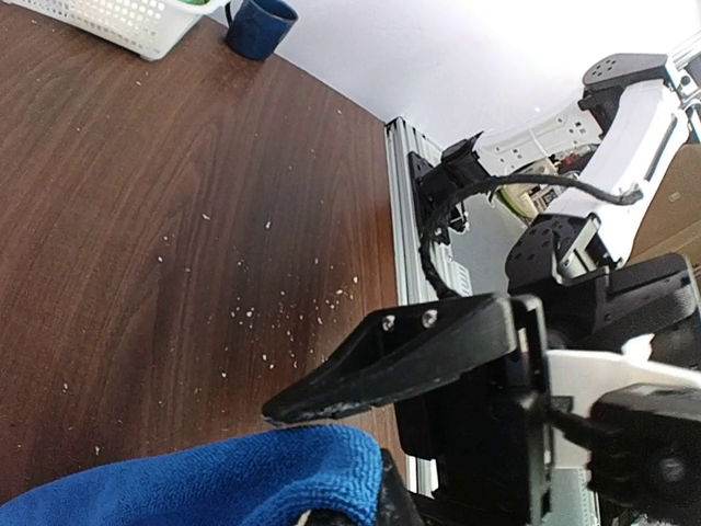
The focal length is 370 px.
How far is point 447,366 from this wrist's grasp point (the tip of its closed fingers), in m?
0.037

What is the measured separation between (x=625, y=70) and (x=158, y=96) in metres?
0.496

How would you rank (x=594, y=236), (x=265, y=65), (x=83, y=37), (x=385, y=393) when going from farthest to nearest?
(x=265, y=65) > (x=83, y=37) > (x=594, y=236) > (x=385, y=393)

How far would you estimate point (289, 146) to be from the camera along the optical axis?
0.453 m

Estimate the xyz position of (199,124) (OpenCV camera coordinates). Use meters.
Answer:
(-0.181, -0.170, 0.368)

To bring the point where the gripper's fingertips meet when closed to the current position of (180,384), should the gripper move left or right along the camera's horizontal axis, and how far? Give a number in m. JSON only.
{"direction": "left", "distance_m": 0.135}

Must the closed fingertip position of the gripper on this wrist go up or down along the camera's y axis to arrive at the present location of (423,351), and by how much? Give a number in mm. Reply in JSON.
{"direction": "up", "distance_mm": 31}

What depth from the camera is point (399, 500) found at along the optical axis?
0.066m

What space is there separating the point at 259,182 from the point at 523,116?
63.1 centimetres

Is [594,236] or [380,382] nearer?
[380,382]

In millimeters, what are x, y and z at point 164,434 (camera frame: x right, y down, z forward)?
(-138, 113, 220)

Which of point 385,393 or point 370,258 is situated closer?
point 385,393

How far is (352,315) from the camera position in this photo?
0.394 m

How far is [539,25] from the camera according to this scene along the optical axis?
0.534 meters

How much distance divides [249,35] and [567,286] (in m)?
0.526

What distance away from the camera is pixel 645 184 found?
0.724ft

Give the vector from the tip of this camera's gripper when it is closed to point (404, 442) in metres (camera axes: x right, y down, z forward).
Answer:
(0.020, 0.024, 0.065)

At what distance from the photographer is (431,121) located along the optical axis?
0.733 meters

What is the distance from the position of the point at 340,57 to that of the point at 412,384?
65.9 centimetres

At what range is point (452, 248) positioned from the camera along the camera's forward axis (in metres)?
0.604

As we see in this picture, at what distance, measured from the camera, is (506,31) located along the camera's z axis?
55.0 cm

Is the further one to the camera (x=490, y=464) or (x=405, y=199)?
(x=405, y=199)

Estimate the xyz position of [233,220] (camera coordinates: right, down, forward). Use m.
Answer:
(-0.123, -0.052, 0.345)

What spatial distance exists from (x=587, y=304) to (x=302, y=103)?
486mm

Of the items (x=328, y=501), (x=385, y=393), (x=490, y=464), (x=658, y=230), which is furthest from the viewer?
(x=658, y=230)

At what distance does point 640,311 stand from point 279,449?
17.1cm

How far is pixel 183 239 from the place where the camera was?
29.9 cm
